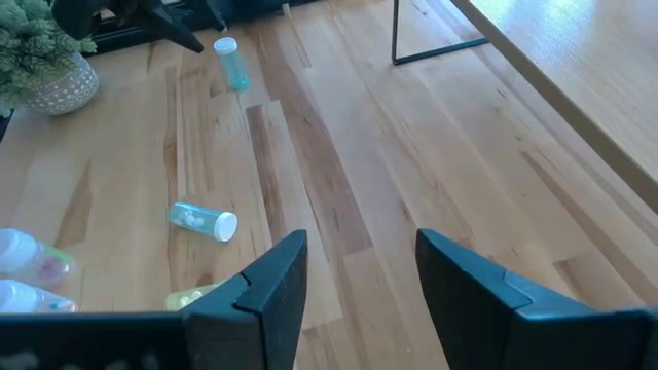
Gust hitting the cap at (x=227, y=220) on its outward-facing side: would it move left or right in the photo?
right
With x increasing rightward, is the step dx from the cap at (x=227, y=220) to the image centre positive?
yes
